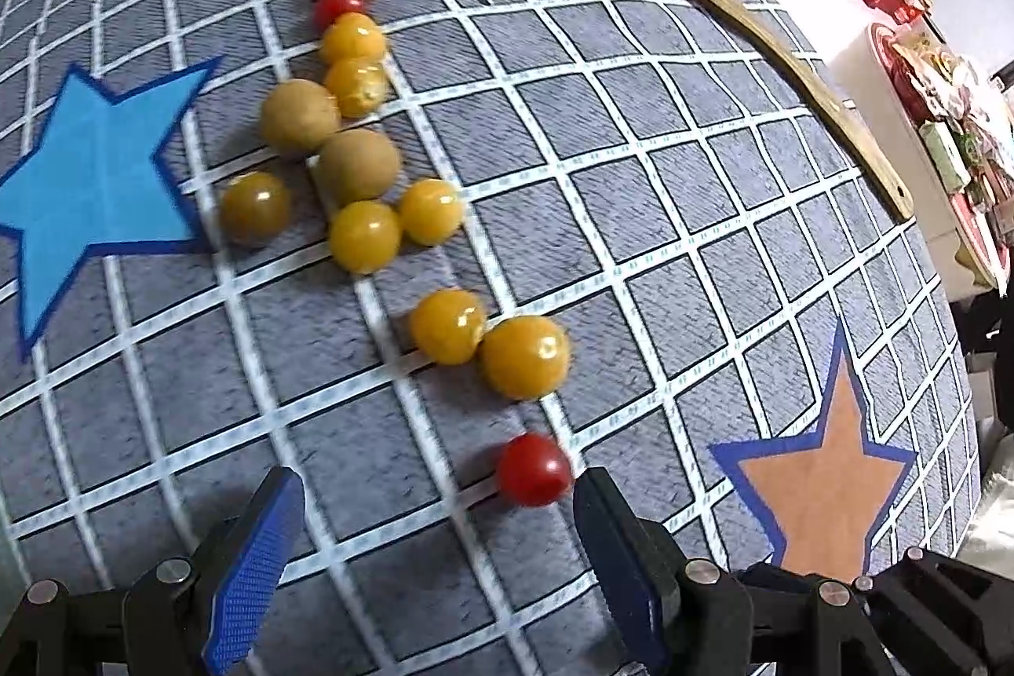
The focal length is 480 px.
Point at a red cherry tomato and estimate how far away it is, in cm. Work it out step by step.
Pixel: (533, 469)
Edge pixels: (494, 469), (572, 469)
Span in the image = 572 - 494 = 78 px
True span ≈ 2.1 cm
Distance = focal length * true span / span in the image = 480 * 2.1 / 78 = 12.9 cm
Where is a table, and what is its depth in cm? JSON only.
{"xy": [630, 188], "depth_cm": 16.0}
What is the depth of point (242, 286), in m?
0.138
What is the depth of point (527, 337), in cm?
12.6
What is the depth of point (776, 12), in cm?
20.4
